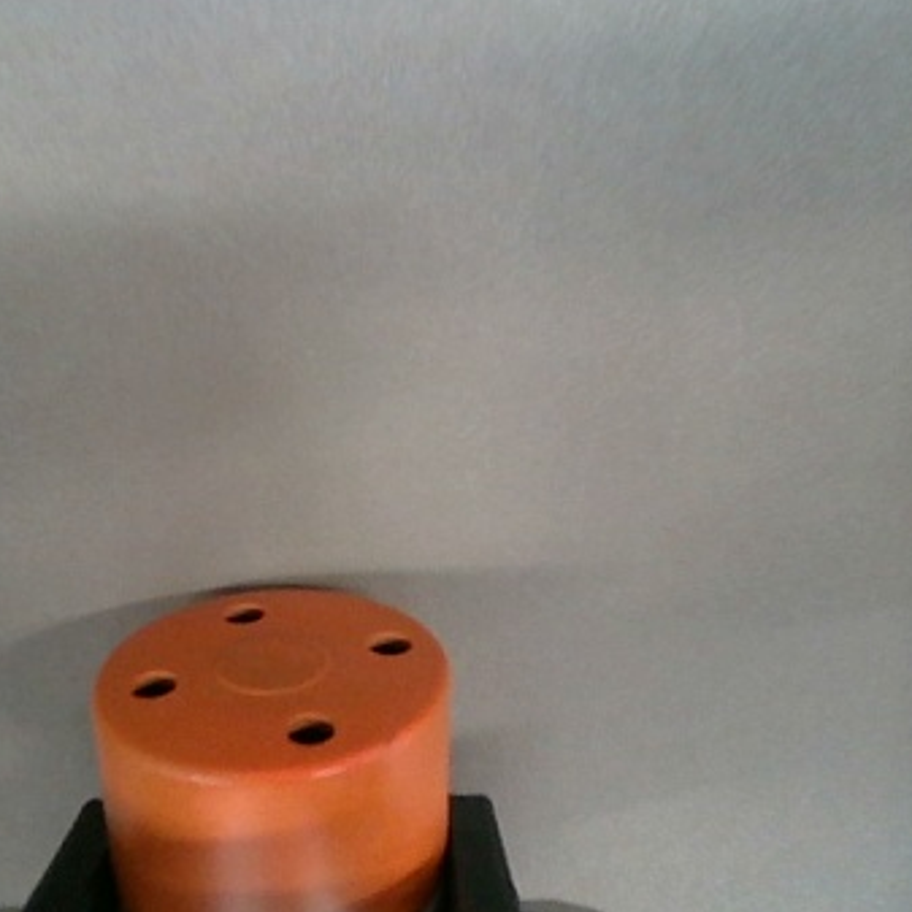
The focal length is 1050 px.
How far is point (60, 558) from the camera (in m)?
0.151
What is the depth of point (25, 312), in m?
0.139
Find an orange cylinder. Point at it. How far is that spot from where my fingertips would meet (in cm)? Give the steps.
Where the fingertips would meet: at (289, 854), depth ≈ 16.4 cm
Orange cylinder: at (271, 723), depth ≈ 12.3 cm
Forward = object depth - fingertip depth = 12.3 - 16.4 = -4.1 cm
Right of the fingertips ≈ 0.1 cm
Down from the fingertips ≈ -3.1 cm
Total distance = √(forward² + right² + down²) = √((-4.1)² + 0.1² + (-3.1)²) = 5.1 cm
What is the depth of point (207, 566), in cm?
15.5
